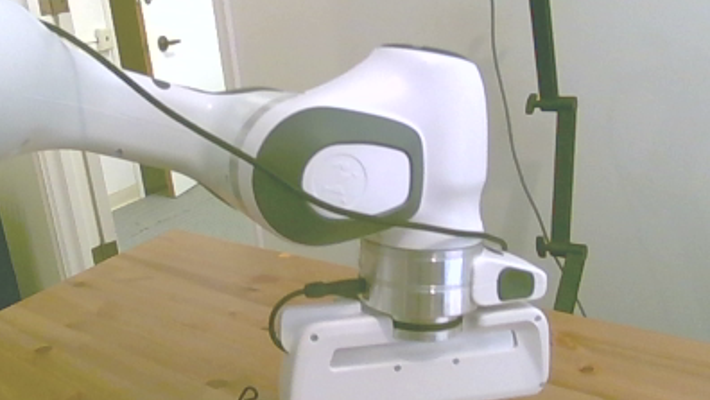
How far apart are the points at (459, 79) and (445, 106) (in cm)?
2.0
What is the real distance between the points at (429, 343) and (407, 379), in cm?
2.9
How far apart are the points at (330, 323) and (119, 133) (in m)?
0.19
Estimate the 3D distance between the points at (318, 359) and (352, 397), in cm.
3.8
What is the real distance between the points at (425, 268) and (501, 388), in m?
0.12
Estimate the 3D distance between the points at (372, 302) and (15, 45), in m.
0.28
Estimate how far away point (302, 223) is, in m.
0.41
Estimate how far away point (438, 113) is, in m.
0.44
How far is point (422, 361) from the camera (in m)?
0.48
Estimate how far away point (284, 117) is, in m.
0.41
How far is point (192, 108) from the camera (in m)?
0.51
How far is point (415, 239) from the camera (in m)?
0.45
